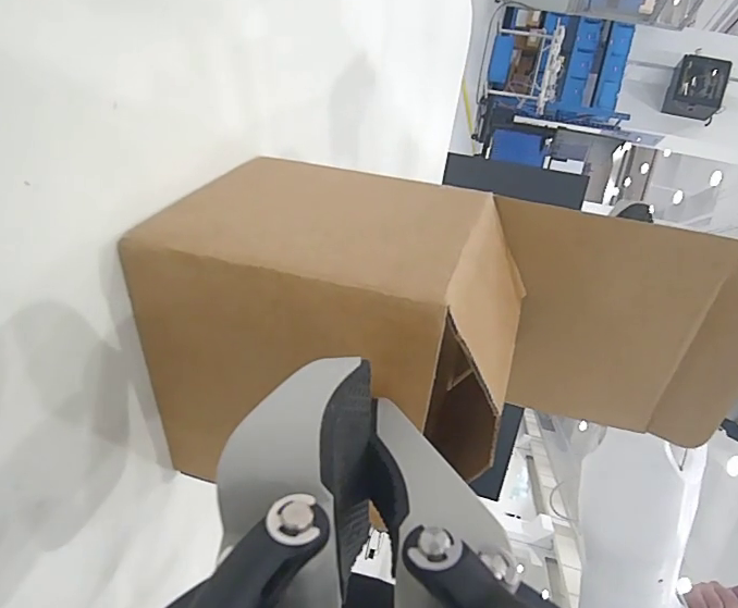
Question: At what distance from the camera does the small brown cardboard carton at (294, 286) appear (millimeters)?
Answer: roughly 131 millimeters

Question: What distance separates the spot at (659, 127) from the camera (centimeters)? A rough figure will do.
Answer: roughly 651 centimeters

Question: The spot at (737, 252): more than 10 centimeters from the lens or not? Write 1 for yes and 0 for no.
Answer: 1

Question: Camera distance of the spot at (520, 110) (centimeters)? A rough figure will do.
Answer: roughly 673 centimeters

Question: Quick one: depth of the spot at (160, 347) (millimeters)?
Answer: roughly 147 millimeters

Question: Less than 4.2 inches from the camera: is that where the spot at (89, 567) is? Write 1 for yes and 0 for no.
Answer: 0

